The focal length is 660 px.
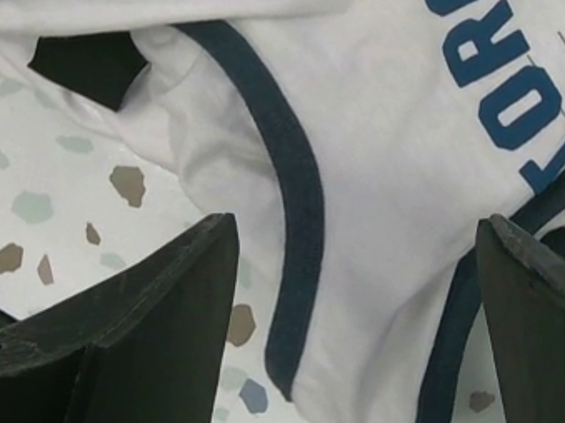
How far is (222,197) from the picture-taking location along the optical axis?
9.68 inches

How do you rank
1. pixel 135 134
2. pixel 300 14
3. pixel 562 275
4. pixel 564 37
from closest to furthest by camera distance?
pixel 562 275 < pixel 564 37 < pixel 300 14 < pixel 135 134

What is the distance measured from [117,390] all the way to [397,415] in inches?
7.09

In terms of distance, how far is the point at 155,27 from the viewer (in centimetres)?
24.7

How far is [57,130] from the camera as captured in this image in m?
0.300

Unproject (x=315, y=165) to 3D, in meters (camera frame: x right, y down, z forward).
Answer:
(0.012, -0.017, 0.234)

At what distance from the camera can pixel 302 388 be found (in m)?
0.248

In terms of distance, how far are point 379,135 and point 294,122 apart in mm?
31

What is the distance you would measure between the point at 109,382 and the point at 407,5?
175mm

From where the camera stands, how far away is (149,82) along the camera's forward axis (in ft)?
0.843

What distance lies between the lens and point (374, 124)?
0.740 ft

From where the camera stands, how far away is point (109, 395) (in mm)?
80

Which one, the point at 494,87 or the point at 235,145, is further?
the point at 235,145

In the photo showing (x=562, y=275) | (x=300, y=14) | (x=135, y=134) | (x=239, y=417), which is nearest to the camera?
(x=562, y=275)

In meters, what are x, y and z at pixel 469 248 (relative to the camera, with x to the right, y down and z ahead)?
(0.064, 0.013, 0.220)

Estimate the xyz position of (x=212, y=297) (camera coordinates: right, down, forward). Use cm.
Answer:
(-1.3, 1.6, 12.9)

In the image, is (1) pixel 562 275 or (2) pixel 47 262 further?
(2) pixel 47 262

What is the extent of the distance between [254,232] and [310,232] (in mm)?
23

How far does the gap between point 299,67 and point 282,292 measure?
8.1 centimetres

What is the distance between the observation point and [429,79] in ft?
0.706

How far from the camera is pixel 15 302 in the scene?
0.315m

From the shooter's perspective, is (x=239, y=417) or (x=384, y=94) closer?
(x=384, y=94)
